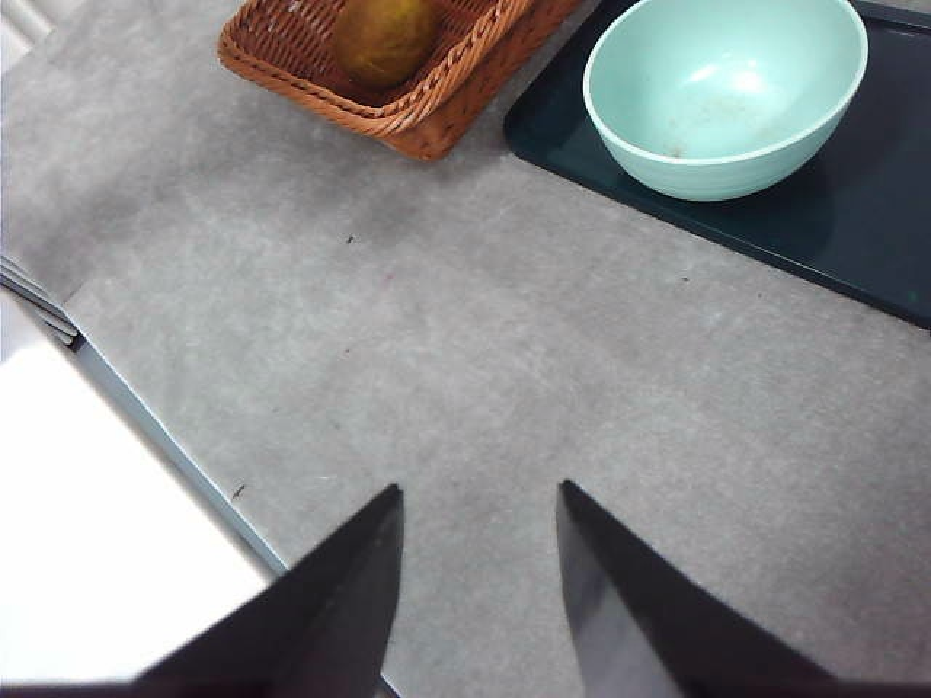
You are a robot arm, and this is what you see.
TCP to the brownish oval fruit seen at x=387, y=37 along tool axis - 13.2 in
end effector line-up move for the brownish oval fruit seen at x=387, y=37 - 2.1 in to the left, then 4.1 in up
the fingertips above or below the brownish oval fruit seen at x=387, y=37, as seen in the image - below
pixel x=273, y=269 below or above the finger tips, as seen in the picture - above
